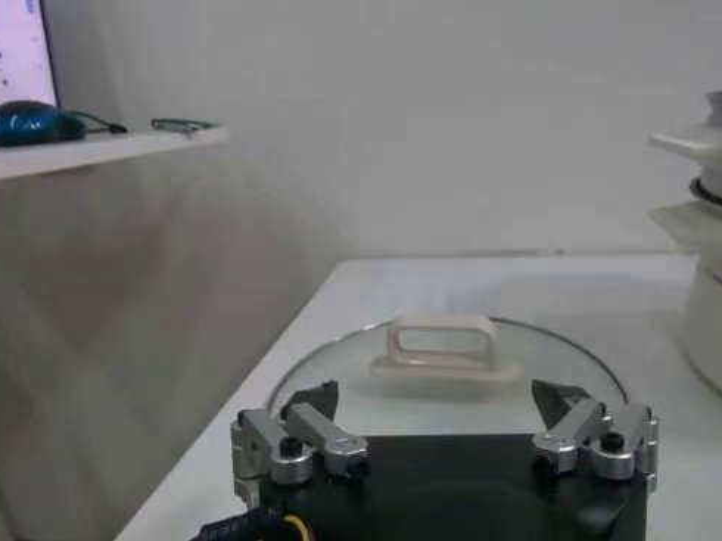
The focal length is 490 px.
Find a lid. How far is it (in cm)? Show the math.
Location: (447, 394)
Opposite edges: (288, 375), (612, 375)
Apparent span = 612 - 288 = 324 px
Actual span ~ 28.2 cm
Depth = focal length * actual span / apparent span = 490 * 28.2 / 324 = 42.6 cm
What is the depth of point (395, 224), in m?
0.73
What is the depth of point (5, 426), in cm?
96.6
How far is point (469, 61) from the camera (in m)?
0.64
